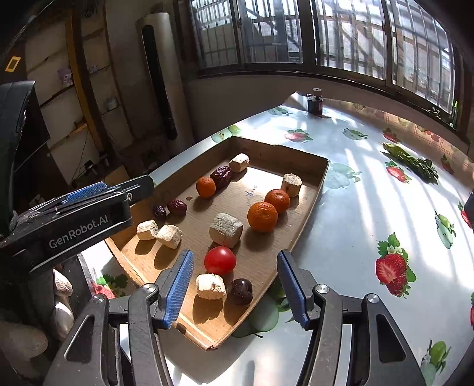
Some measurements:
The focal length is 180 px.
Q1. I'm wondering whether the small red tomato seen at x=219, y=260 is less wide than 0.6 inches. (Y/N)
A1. N

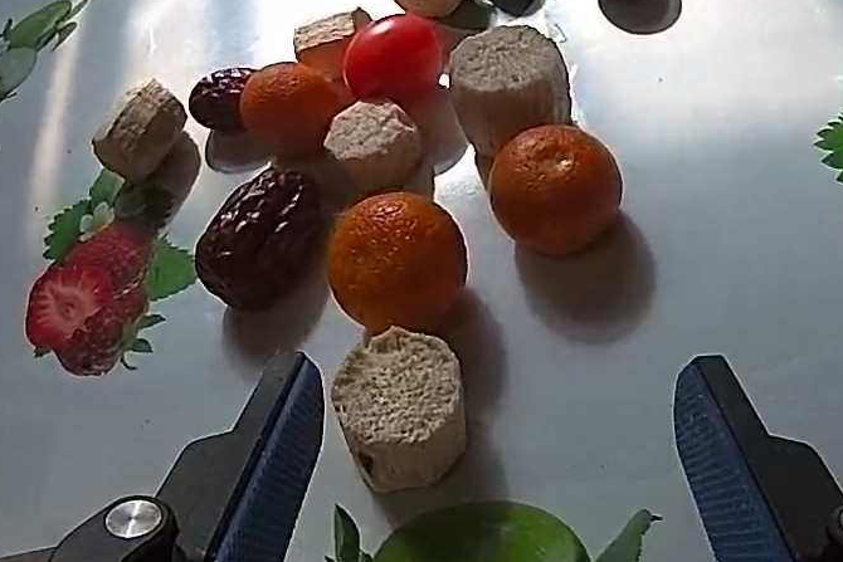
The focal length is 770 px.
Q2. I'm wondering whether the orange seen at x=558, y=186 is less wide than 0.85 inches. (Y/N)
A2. N

